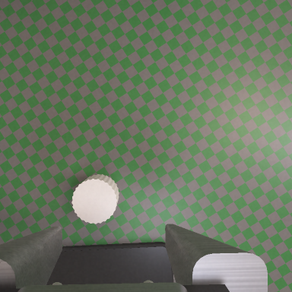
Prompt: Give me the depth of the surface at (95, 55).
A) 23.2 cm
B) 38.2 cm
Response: A

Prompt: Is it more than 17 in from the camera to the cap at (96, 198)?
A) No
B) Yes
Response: A

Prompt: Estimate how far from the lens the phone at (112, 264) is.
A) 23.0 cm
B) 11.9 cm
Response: A

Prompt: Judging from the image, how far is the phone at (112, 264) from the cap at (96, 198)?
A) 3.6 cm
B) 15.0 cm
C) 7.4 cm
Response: C

